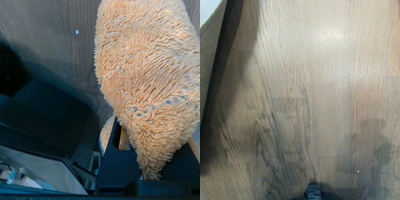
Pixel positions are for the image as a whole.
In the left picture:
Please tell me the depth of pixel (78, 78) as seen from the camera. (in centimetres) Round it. 49 centimetres.
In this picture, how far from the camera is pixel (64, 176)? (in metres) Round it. 0.40 metres.
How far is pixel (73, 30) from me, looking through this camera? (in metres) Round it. 0.39 metres.
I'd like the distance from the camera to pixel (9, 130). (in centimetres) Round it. 30 centimetres.
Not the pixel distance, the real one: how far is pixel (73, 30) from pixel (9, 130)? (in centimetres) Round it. 23 centimetres.
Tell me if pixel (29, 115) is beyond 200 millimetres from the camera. Yes.
